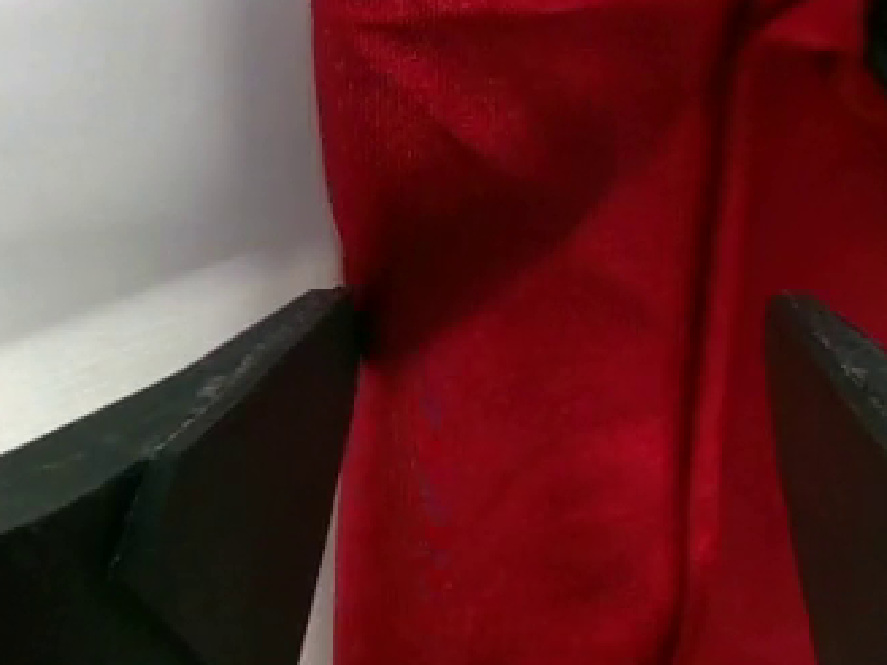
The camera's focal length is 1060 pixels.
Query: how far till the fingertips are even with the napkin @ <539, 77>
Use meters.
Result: About 0.04 meters along the axis.
